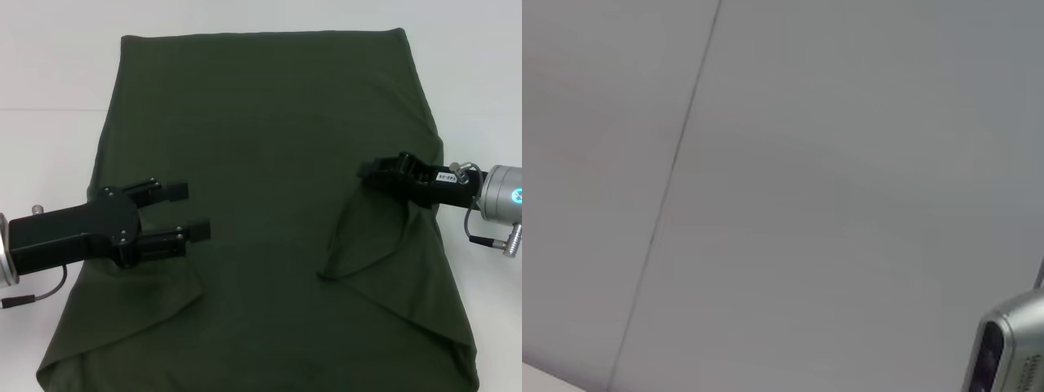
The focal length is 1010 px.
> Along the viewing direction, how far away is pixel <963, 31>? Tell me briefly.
The range from the camera to pixel <963, 31> is 87.5 centimeters.
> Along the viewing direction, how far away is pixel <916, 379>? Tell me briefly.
The range from the camera to pixel <916, 379> is 88.2 centimeters.
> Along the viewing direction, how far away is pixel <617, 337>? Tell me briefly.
The range from the camera to pixel <617, 337> is 100.5 centimeters.
